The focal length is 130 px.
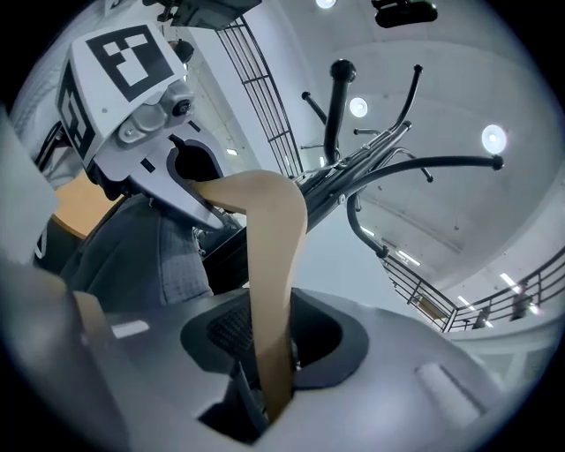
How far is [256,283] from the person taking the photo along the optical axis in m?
0.096

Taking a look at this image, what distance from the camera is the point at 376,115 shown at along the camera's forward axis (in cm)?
254.1

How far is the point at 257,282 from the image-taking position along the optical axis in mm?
96

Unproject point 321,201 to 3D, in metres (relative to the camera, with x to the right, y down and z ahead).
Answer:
(0.050, -0.027, 0.161)

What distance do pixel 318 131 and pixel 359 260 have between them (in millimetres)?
4006

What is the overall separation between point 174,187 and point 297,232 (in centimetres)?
11.7

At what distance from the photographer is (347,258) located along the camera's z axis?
204.8 cm

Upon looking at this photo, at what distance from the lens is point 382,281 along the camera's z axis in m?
1.733

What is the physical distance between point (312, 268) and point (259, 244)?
2087 mm

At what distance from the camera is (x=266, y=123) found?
2792mm

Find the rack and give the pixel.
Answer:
[337,105]

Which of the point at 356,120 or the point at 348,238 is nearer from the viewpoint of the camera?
the point at 348,238

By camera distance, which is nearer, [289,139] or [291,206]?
[291,206]

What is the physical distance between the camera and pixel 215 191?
125 mm

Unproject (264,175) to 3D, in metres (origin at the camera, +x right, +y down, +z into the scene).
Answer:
(-0.016, -0.044, 0.118)

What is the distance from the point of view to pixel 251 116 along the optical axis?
2534 mm

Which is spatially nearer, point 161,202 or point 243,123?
point 161,202

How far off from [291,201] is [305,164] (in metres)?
4.692
